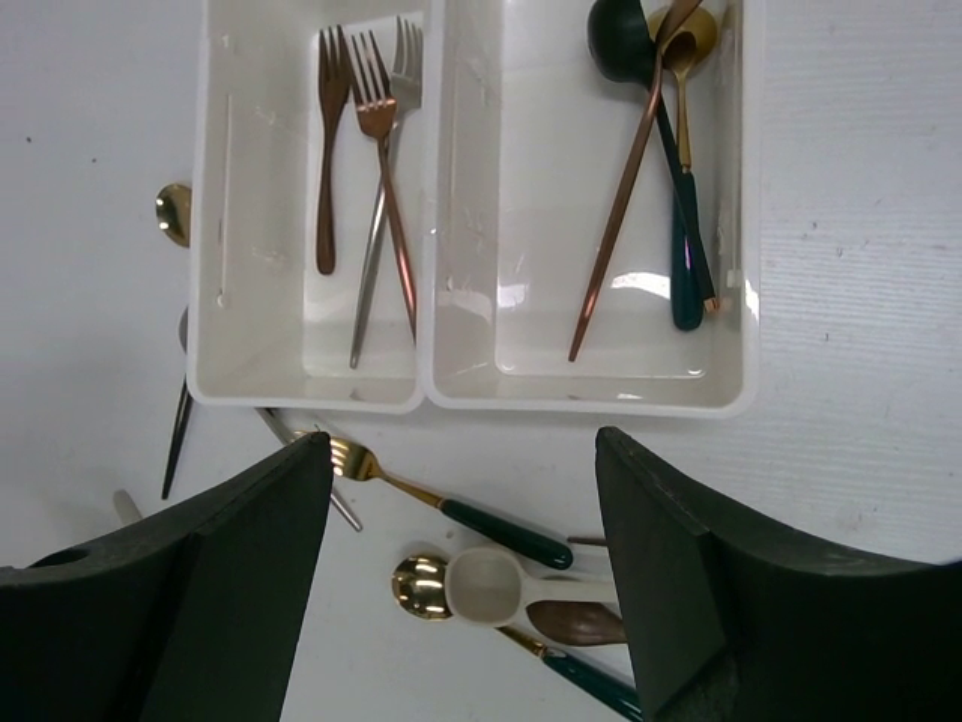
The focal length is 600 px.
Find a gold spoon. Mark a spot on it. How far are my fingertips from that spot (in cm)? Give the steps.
Where the fingertips would meet: at (463, 442), depth ≈ 14.9 cm
Gold spoon: at (175, 196), depth ≈ 42.0 cm
Ahead = object depth − fingertip depth = 42.0 − 14.9 = 27.1 cm
Right of the fingertips ≈ -21.5 cm
Down from the fingertips ≈ -14.0 cm
Total distance = √(ahead² + right² + down²) = √(27.1² + (-21.5)² + (-14.0)²) = 37.3 cm
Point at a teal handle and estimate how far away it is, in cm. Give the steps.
Pixel: (532, 545)
Opposite edges: (439, 506), (572, 562)
Apparent size = √((572 − 439)² + (562 − 506)²) = 144 px
Actual size ≈ 8.6 cm
Distance = focal length × actual size / apparent size = 600 × 8.6 / 144 = 35.8 cm
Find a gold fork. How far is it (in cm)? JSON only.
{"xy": [376, 104], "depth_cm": 37.4}
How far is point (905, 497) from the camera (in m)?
0.293
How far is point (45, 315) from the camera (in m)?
0.486
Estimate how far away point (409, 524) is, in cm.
37.8
